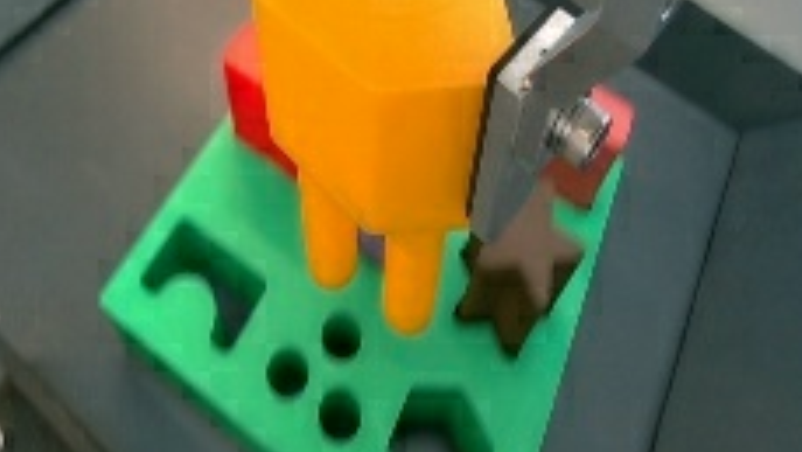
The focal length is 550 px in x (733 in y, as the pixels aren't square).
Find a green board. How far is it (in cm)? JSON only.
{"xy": [309, 380], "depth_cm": 28.2}
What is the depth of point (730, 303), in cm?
34.5
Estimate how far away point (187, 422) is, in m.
0.318
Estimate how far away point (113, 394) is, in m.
0.322
